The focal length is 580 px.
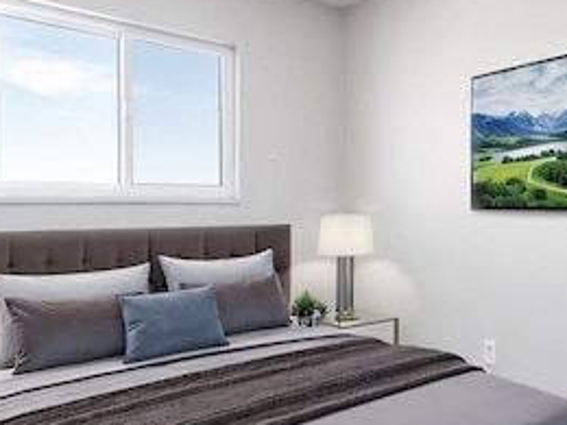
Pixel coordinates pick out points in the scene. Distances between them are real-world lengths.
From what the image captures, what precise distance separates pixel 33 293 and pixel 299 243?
1.77 meters

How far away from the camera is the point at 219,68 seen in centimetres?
376

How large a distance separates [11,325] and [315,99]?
2.40m

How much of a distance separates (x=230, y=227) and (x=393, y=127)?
1.26 metres

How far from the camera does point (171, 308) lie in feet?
8.74

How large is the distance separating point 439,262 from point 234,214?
132 cm

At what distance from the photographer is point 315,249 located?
13.4 feet

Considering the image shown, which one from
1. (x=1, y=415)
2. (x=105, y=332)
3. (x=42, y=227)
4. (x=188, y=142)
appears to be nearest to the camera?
(x=1, y=415)

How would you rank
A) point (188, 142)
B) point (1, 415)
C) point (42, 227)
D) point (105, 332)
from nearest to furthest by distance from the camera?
point (1, 415) < point (105, 332) < point (42, 227) < point (188, 142)

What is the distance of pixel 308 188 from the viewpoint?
4036mm

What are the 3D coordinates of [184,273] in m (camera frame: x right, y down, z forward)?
(-0.49, 0.31, 3.09)

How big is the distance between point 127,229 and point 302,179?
4.10ft

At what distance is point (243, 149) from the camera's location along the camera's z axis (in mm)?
3752

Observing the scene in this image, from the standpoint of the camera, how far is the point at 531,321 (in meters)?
2.92

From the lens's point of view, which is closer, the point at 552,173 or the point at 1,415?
the point at 1,415

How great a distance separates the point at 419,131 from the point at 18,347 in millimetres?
2450

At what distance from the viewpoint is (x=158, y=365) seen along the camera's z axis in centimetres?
246

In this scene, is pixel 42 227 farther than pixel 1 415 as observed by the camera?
Yes

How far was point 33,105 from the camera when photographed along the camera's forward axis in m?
3.18

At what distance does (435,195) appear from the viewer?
3.47 metres

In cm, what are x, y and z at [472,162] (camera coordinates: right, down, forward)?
(110, -29, 321)

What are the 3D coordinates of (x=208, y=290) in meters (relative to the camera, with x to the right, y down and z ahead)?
(-0.34, 0.37, 2.83)

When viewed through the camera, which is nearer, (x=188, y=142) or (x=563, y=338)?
(x=563, y=338)
